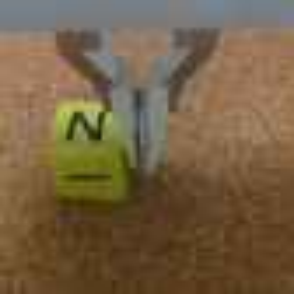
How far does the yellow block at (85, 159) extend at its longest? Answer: I'd put the yellow block at (85, 159) at 4.6 cm.
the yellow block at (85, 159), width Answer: Looks like 3.3 cm.
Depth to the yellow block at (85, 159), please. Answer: Roughly 16.3 cm.
